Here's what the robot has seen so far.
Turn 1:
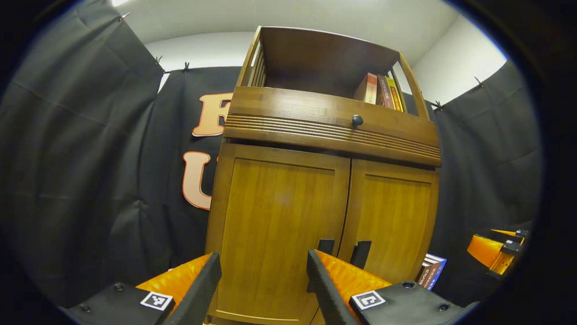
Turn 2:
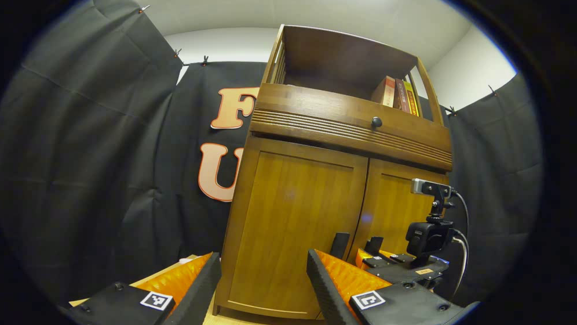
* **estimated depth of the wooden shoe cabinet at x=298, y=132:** 397 millimetres
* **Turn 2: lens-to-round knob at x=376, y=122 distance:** 395 millimetres
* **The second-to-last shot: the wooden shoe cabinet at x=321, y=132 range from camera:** 380 millimetres
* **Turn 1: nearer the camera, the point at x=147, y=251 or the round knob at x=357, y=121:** The round knob at x=357, y=121
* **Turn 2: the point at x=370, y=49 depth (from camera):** 632 millimetres
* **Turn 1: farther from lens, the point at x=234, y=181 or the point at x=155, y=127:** The point at x=155, y=127
